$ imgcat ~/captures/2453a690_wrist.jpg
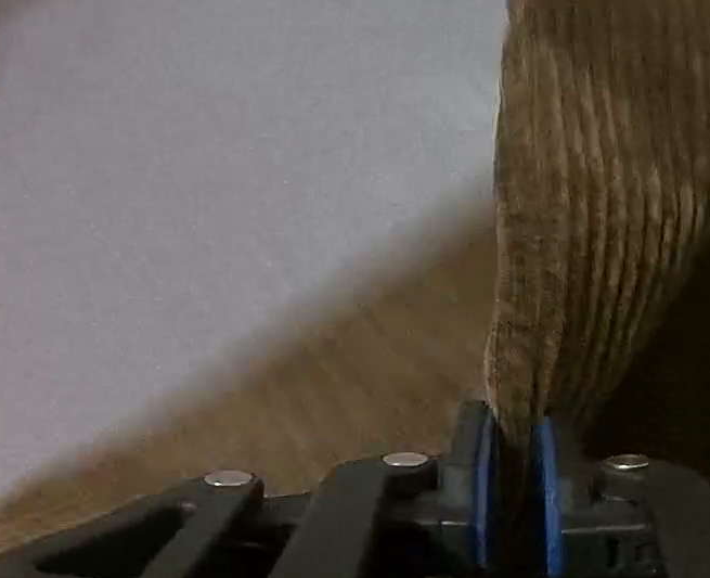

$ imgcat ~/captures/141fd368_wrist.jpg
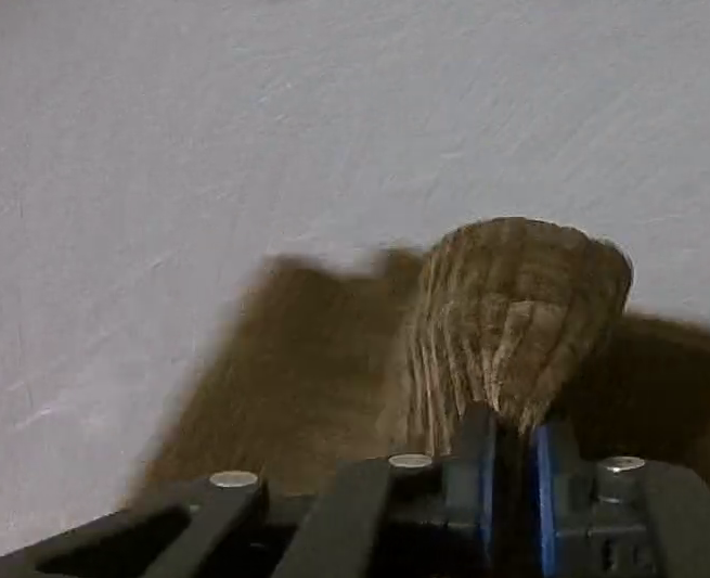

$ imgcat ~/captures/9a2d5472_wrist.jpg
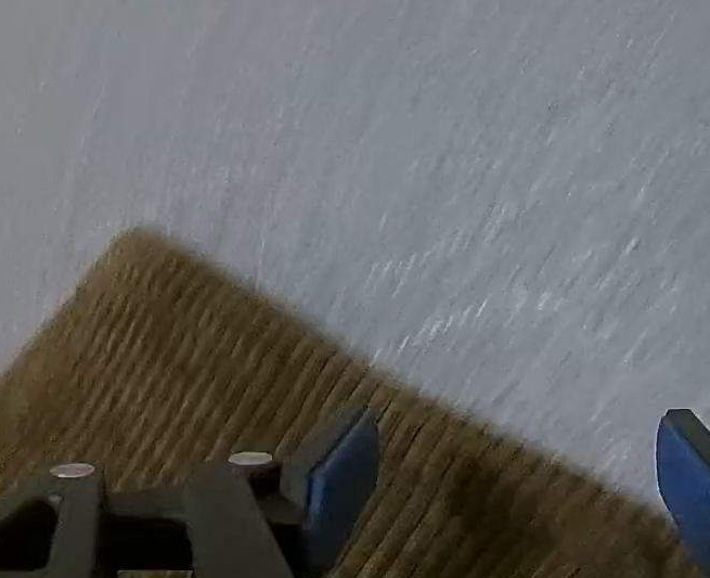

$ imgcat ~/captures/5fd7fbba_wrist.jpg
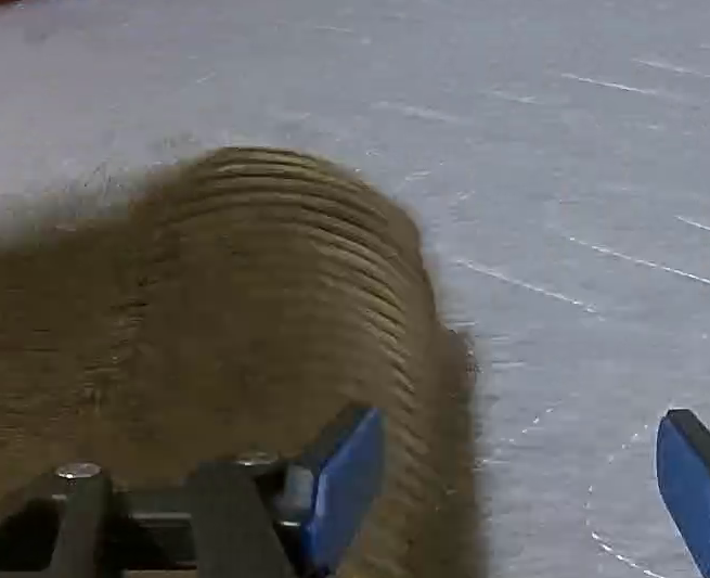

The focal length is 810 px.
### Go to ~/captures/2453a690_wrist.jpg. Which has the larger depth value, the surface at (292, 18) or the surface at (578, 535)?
The surface at (292, 18)

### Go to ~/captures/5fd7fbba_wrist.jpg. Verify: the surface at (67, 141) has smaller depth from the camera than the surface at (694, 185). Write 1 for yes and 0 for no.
0

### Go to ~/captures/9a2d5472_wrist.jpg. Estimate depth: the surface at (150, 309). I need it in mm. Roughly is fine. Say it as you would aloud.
Two hundred ninety-six millimetres

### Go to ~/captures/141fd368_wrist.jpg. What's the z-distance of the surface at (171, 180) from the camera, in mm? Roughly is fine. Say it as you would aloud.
Five hundred six millimetres

